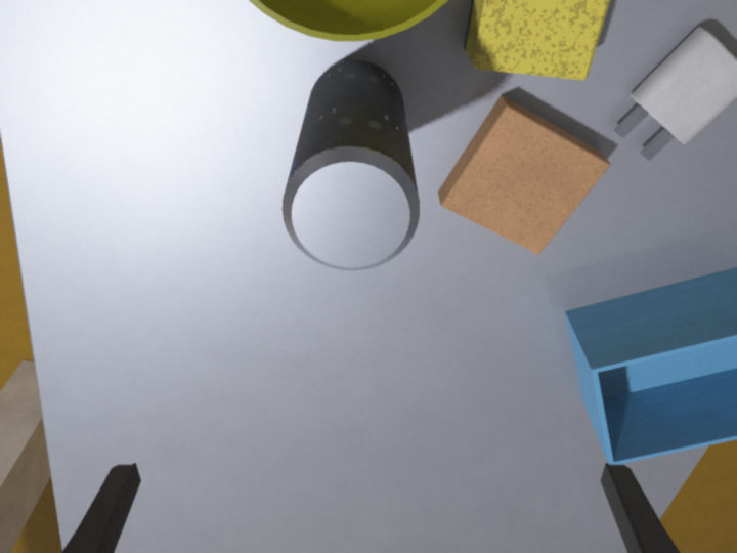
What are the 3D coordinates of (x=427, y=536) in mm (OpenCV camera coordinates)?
(53, 233, 561)

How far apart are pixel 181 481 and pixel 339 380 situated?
17.5 cm

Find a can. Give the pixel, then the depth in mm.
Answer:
(352, 171), 227 mm

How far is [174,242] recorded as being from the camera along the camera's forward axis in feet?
1.302

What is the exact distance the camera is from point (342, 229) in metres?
0.240

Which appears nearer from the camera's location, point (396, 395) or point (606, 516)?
point (396, 395)

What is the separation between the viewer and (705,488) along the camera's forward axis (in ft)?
5.894

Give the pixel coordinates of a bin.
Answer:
(663,386)

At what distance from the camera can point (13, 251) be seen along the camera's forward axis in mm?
1367

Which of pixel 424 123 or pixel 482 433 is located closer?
pixel 424 123

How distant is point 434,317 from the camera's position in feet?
1.408

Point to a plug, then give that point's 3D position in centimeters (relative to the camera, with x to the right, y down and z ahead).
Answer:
(685, 91), at (16.6, -9.7, 32.8)

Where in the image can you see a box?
(521, 176)

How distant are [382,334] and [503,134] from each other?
0.166 meters

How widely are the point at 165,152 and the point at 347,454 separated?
276 mm

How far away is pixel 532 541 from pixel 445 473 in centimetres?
12.4

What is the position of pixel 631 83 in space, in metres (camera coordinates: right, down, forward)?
(0.144, -0.106, 0.343)

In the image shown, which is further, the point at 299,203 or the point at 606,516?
the point at 606,516

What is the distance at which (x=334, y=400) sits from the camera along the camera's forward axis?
1.546 ft

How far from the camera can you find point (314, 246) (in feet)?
0.801

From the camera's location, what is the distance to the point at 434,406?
0.474 m
